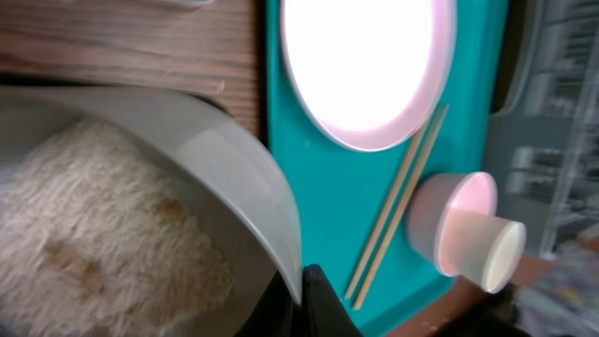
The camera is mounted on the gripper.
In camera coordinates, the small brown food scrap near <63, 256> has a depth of 113 mm.
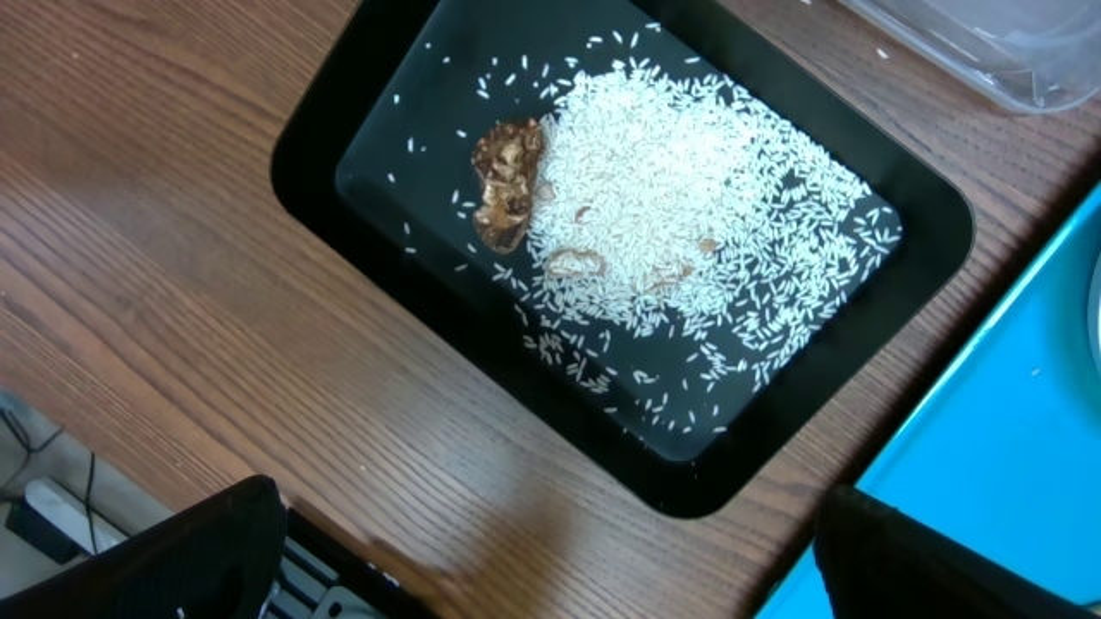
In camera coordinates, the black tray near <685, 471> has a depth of 289 mm.
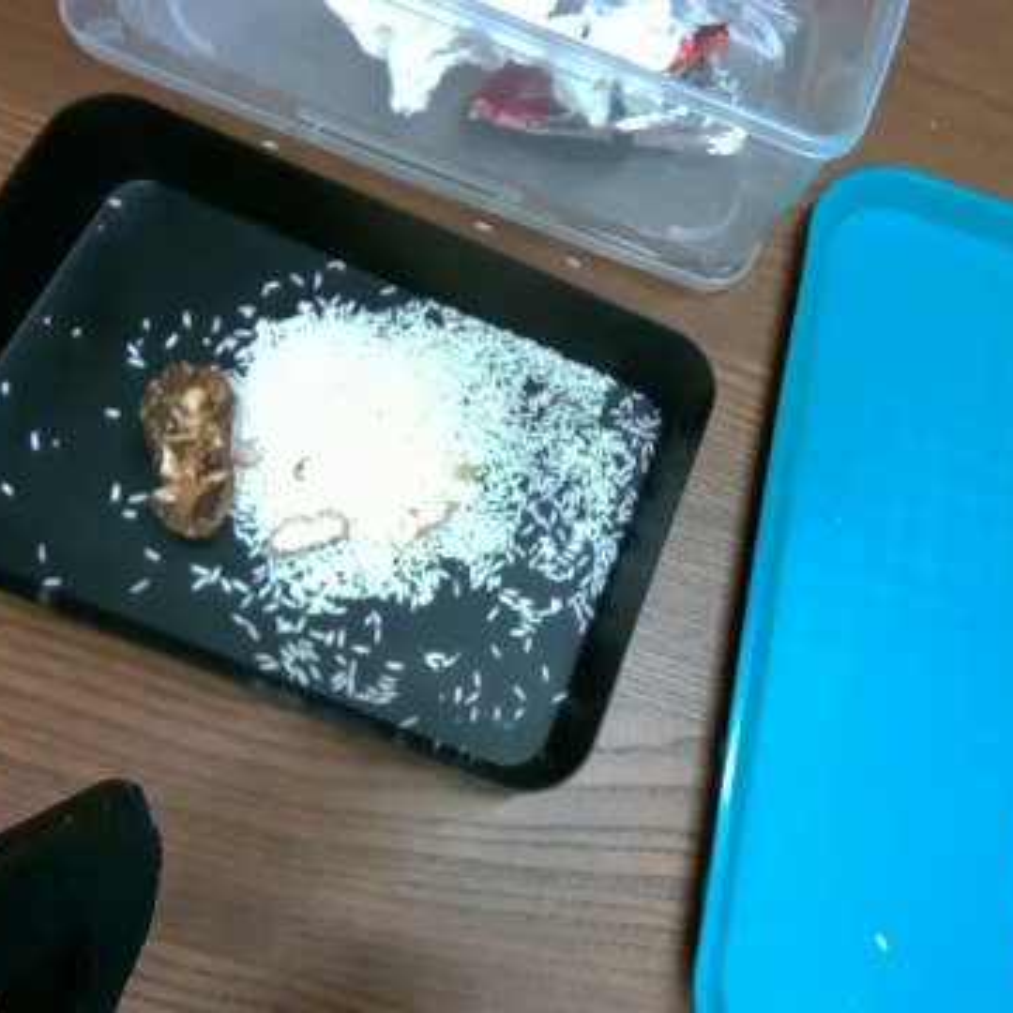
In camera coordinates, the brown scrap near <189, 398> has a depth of 326 mm.
